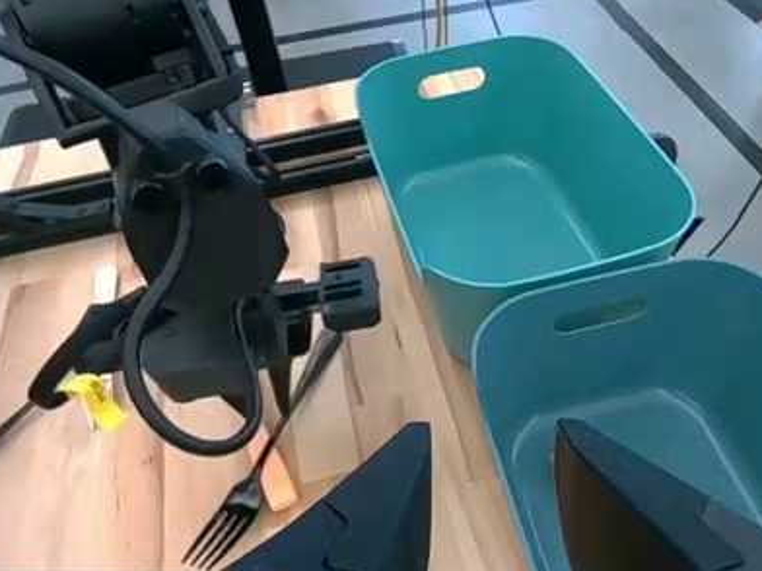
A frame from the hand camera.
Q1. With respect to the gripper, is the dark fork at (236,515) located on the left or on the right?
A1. Left

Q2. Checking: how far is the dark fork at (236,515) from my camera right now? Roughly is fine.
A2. 0.42 m

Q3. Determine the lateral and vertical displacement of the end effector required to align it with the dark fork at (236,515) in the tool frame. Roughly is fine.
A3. 0.14 m to the left, 0.20 m down

